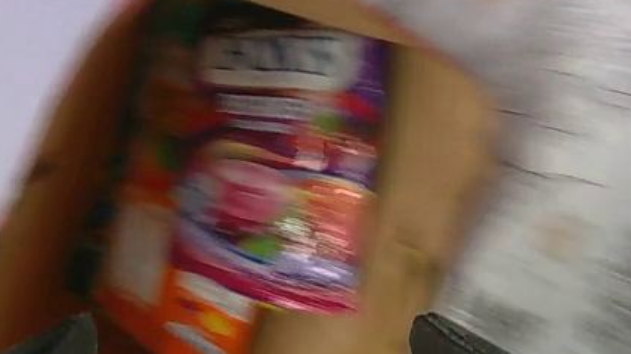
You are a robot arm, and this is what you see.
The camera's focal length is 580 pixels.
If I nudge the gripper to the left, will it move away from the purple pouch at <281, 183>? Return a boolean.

true

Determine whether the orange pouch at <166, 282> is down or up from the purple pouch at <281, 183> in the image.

down

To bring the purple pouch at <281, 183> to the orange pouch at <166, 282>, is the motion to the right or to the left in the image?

left

